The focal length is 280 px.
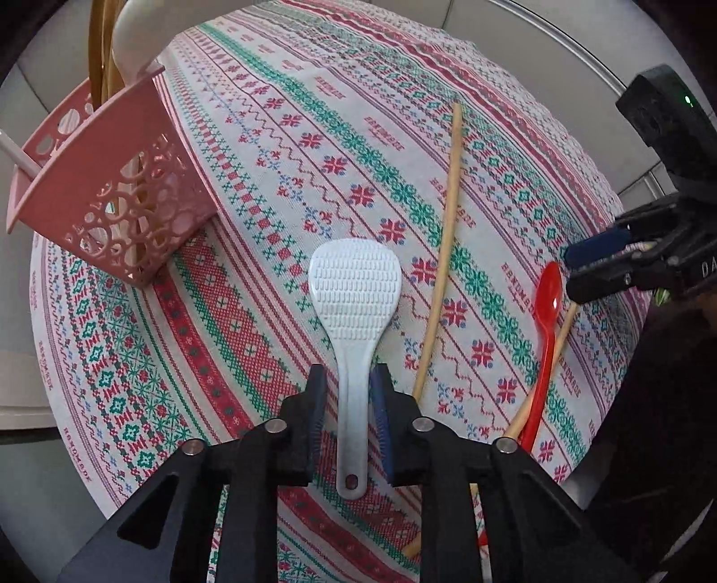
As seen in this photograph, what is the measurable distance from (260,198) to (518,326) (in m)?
0.173

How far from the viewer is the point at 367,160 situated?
0.528 ft

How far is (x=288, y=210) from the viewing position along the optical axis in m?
0.148

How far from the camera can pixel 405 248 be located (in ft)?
0.489

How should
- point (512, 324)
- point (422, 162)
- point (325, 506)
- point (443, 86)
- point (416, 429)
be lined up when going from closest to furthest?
1. point (416, 429)
2. point (325, 506)
3. point (512, 324)
4. point (422, 162)
5. point (443, 86)

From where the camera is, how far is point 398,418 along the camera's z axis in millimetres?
84

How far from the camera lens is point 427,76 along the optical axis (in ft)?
0.641

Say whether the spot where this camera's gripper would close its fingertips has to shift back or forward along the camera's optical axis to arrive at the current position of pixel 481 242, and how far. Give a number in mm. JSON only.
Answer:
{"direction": "forward", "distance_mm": 25}

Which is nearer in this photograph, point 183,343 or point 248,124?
point 183,343

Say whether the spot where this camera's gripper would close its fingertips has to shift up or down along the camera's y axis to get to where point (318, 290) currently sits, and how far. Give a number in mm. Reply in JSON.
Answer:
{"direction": "up", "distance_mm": 41}

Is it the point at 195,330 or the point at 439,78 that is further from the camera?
the point at 439,78

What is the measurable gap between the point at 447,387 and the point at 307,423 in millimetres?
83

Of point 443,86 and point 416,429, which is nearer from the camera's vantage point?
point 416,429

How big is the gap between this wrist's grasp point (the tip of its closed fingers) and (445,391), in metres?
0.051

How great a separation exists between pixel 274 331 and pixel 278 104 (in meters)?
0.174

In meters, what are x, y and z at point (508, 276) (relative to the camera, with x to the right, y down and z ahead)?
(0.100, -0.017, 0.152)

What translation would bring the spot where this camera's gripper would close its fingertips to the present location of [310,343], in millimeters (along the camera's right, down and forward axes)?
(-19, -15, 2)

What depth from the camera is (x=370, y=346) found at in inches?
5.02

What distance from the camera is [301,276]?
13.9cm

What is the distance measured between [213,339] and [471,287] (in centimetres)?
14.4

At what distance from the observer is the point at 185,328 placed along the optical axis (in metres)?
0.126

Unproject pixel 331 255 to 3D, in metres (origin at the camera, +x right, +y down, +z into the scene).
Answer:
(-0.009, -0.024, 0.136)

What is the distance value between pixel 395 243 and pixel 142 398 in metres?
0.168

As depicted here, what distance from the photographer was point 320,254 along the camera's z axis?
136 mm

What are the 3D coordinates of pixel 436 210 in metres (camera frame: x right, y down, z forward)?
(0.053, -0.057, 0.157)

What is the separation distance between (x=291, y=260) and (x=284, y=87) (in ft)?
0.535

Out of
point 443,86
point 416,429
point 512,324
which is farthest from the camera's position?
point 443,86
